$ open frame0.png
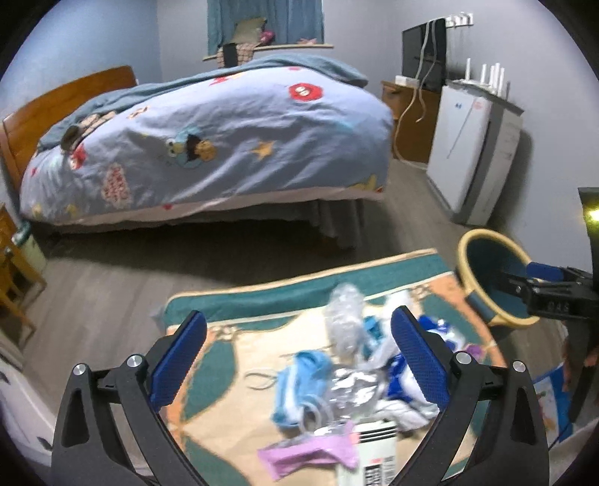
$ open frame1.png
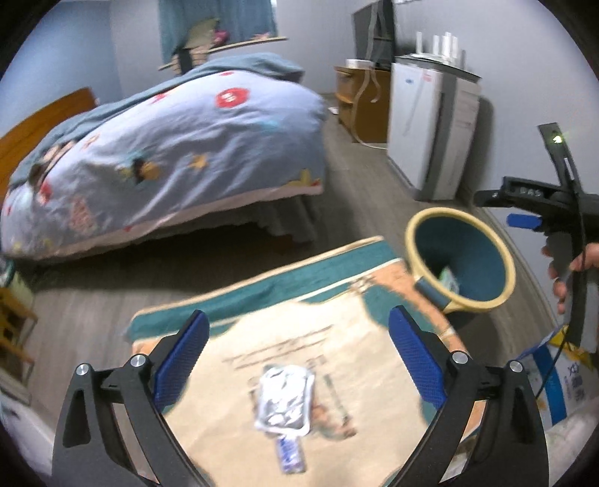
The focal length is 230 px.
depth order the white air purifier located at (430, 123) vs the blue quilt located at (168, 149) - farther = white air purifier
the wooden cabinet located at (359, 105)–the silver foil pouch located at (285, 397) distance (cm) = 141.4
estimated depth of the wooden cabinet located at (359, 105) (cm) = 114.2
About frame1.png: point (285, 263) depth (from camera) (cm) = 71.6
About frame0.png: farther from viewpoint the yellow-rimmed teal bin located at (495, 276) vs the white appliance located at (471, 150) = white appliance
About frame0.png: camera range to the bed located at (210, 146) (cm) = 48.8
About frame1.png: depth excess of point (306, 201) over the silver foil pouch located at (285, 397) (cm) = 37.7
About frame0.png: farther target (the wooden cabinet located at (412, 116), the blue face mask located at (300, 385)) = wooden cabinet
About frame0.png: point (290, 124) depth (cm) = 43.6
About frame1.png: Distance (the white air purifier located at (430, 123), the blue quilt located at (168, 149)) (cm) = 84.6
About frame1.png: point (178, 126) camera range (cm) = 43.3
